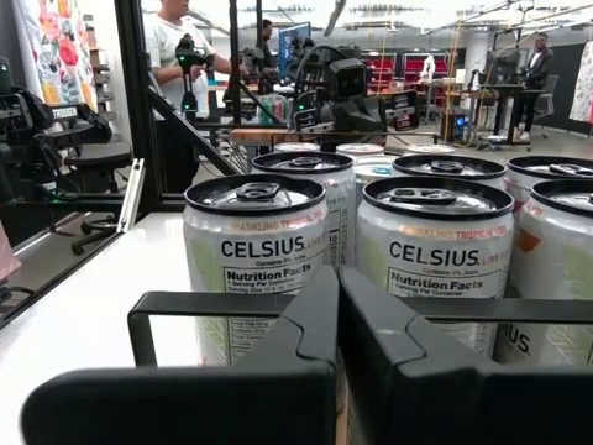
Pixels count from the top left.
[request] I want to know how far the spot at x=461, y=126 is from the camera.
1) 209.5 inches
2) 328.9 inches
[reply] 1)
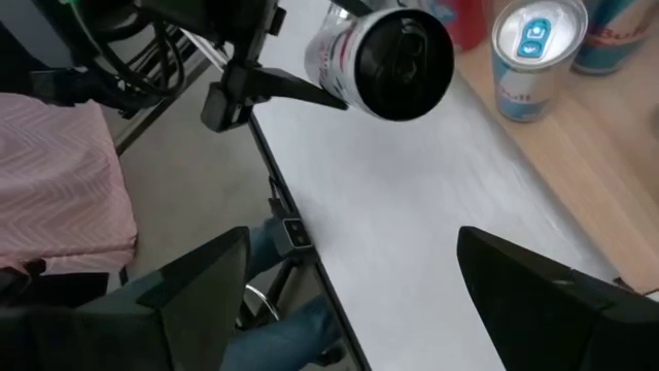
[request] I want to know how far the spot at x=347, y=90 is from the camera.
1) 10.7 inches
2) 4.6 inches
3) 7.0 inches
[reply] 3)
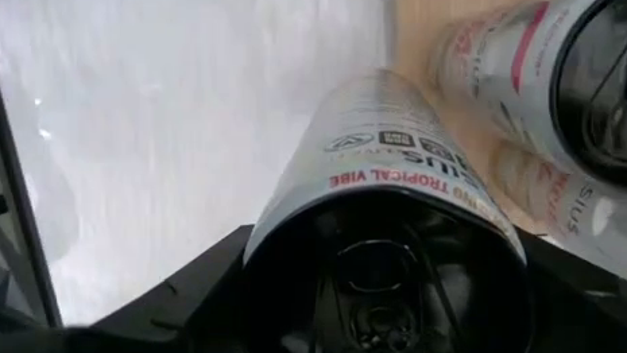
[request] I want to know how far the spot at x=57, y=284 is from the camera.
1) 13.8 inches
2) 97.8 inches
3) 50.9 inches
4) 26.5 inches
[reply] 1)
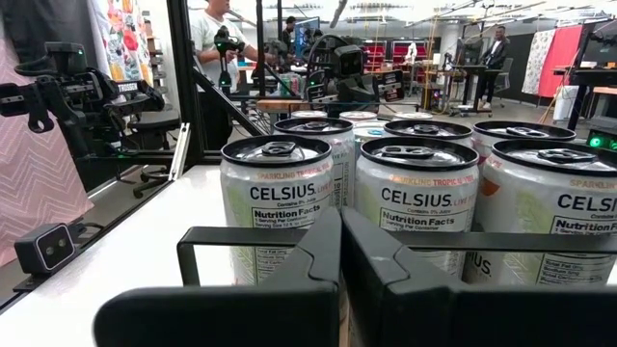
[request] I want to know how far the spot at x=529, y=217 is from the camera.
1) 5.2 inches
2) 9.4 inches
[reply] 1)
